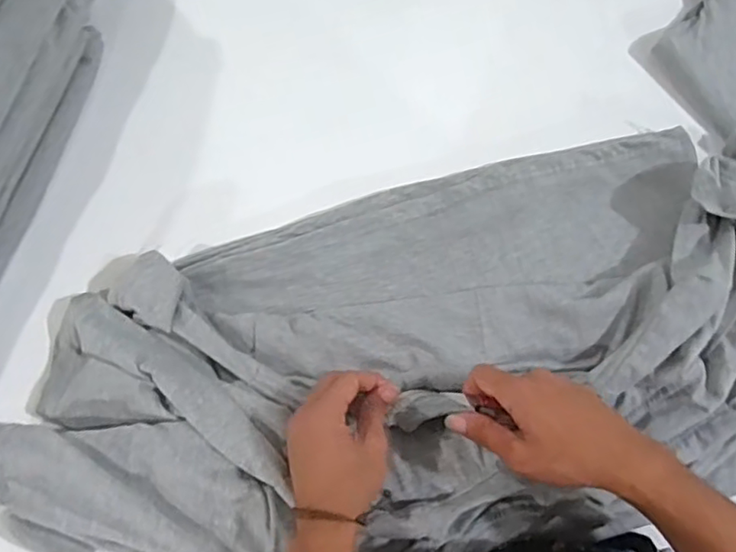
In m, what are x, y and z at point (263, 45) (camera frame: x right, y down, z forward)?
(-0.117, -0.262, 0.663)

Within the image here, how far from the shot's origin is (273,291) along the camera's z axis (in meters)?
0.585

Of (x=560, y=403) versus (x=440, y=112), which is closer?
(x=560, y=403)

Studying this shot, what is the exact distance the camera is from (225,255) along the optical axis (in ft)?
1.882

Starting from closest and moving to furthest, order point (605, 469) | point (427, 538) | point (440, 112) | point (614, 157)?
point (605, 469) < point (427, 538) < point (614, 157) < point (440, 112)

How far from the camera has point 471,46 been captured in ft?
2.135

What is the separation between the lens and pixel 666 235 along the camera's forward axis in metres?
0.561

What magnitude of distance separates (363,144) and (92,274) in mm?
310

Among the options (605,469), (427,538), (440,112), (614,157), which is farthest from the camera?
(440,112)

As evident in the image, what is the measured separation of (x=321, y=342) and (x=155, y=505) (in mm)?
183

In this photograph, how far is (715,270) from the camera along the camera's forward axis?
506 millimetres

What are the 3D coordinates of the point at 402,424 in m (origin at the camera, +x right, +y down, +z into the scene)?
(0.032, 0.128, 0.523)

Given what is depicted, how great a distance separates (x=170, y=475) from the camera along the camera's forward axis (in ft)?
1.703

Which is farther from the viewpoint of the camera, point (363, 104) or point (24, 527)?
point (363, 104)

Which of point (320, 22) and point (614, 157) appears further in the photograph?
point (320, 22)

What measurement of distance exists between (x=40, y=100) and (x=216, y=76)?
169 mm

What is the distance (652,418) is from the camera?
1.713 ft

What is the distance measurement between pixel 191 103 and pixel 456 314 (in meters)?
0.362

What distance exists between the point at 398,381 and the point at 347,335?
6.3 cm

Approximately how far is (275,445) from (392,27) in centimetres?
47.3

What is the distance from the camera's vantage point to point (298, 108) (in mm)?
667

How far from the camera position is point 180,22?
0.648 metres

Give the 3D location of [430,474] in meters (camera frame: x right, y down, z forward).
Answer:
(0.056, 0.170, 0.521)
